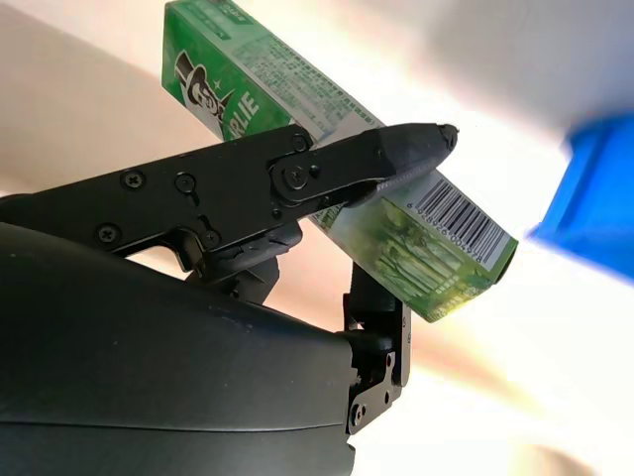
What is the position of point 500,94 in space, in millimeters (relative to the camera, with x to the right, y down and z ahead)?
(105, -86, 232)

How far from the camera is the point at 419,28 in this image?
0.206 meters

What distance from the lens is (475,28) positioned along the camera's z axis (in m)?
0.193

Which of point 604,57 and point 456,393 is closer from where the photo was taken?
point 604,57

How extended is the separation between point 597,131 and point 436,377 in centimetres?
49.7

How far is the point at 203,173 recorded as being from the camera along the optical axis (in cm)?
8.0

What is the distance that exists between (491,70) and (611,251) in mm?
127

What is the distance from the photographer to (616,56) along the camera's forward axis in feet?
0.594

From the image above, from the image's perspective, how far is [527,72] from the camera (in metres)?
0.207

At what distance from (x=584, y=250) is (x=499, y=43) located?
0.419 feet

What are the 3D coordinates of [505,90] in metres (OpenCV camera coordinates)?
(0.106, -0.087, 0.227)

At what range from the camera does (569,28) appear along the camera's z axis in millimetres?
177

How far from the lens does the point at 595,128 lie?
0.755 feet

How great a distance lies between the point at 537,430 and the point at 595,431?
0.166 meters

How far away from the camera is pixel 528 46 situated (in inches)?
7.56

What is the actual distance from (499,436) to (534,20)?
27.60 inches

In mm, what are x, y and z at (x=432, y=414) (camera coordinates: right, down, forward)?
(183, 299, 663)

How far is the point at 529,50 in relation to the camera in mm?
194

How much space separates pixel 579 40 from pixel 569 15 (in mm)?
14
